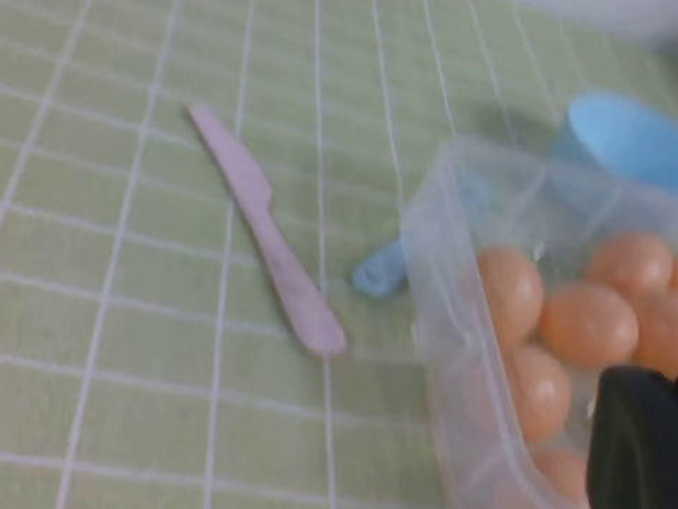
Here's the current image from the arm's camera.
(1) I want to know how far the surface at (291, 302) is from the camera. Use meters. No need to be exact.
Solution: 0.39 m
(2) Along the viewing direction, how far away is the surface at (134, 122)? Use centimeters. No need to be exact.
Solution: 45 cm
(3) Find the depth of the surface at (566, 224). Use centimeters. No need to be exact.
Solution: 47 cm
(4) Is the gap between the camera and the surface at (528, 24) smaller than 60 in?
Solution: yes
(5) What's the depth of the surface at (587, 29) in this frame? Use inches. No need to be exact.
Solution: 32 in
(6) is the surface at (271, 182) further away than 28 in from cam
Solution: no
